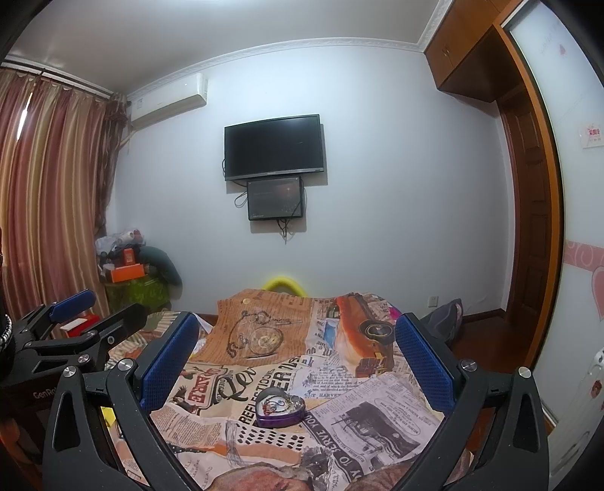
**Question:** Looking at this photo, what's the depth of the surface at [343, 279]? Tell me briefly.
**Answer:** Looks like 169cm.

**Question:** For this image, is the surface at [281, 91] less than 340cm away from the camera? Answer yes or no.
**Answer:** yes

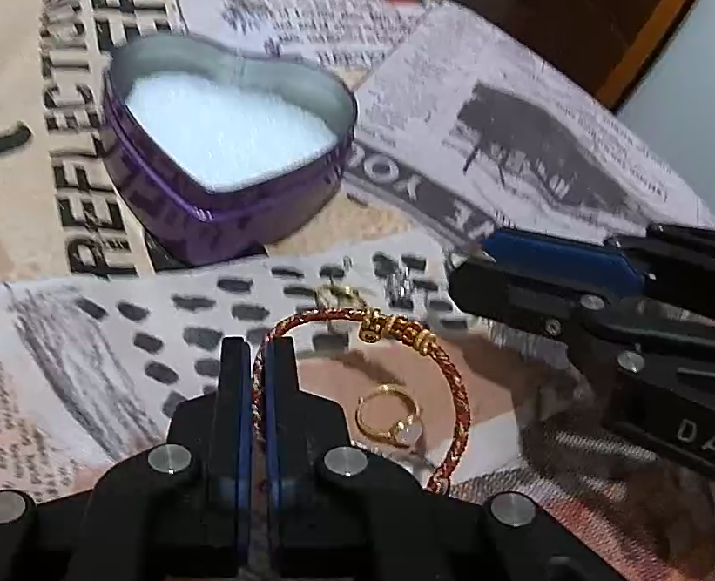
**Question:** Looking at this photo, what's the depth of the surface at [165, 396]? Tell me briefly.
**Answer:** Looks like 14cm.

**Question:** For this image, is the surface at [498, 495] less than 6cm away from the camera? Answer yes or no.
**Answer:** no

